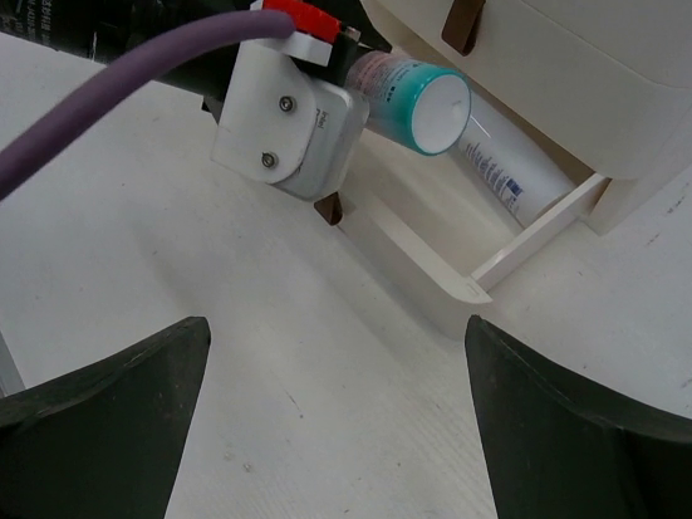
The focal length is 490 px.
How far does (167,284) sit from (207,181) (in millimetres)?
98

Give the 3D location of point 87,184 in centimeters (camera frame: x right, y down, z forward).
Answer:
(-23.3, -6.8, 44.9)

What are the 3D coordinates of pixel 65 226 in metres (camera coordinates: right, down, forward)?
(-0.243, -0.028, 0.432)

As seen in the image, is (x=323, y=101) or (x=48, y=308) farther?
(x=48, y=308)

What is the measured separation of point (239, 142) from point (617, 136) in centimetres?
21.1

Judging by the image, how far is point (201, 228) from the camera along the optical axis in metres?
0.412

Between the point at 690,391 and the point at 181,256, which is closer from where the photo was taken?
the point at 690,391

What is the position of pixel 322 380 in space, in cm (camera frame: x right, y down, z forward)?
(-1.6, 8.4, 34.2)

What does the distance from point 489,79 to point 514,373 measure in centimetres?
27.3

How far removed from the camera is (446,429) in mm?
316

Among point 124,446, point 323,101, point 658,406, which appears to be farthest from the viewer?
point 658,406

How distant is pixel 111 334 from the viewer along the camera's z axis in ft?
1.247

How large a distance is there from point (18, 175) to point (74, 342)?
0.322 metres

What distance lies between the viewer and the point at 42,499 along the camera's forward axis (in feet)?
0.238

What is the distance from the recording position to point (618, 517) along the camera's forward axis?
0.207 ft

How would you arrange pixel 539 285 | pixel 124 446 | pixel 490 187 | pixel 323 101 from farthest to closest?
pixel 490 187
pixel 539 285
pixel 323 101
pixel 124 446

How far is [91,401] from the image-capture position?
0.282ft

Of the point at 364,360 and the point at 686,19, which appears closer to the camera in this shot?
the point at 686,19

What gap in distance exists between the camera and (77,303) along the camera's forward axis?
0.397 m

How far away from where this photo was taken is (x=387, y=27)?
16.71 inches

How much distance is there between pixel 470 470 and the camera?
0.303m

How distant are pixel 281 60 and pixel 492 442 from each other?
13.4 cm
